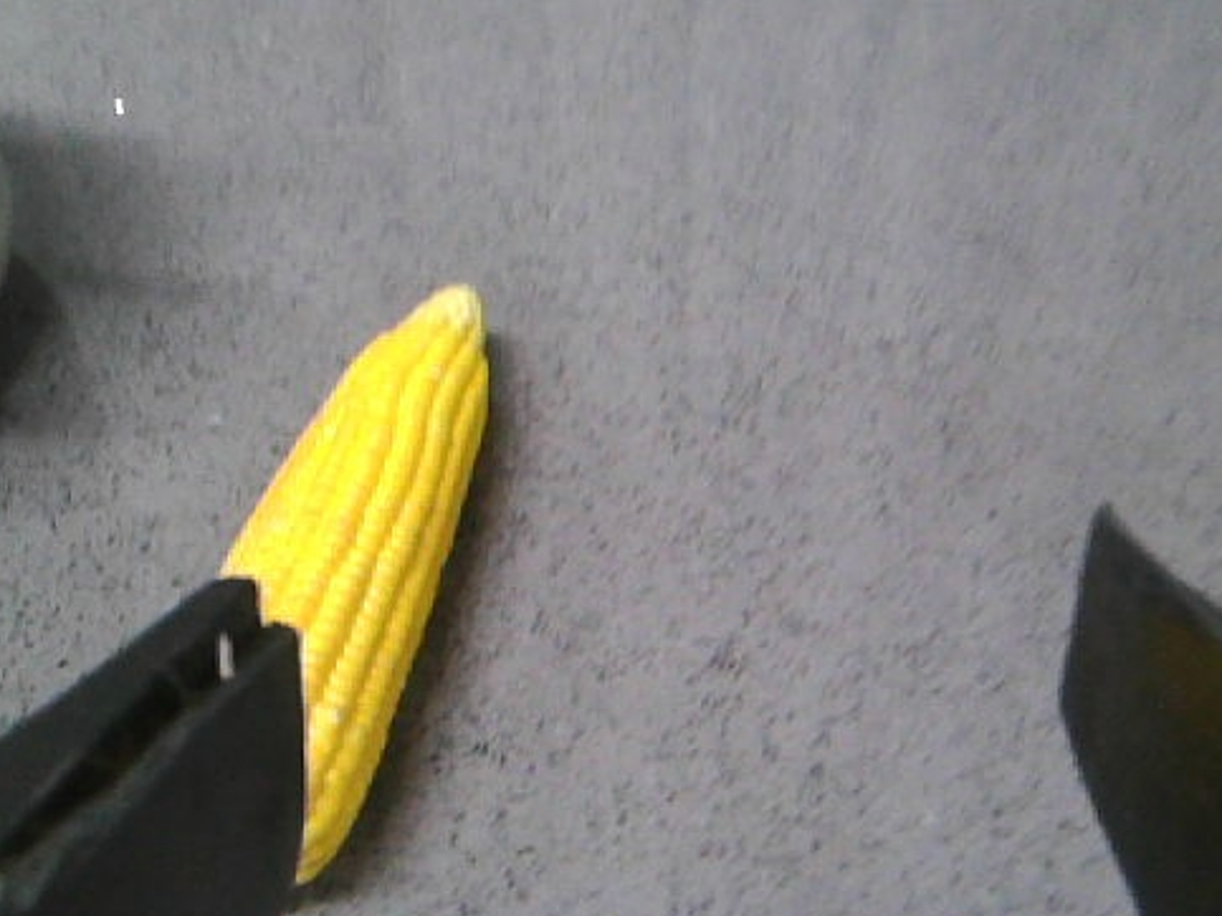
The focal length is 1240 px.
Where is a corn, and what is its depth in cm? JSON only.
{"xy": [342, 547], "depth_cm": 29.2}
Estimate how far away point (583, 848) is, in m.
0.286
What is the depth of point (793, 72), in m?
0.549
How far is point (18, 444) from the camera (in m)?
0.376
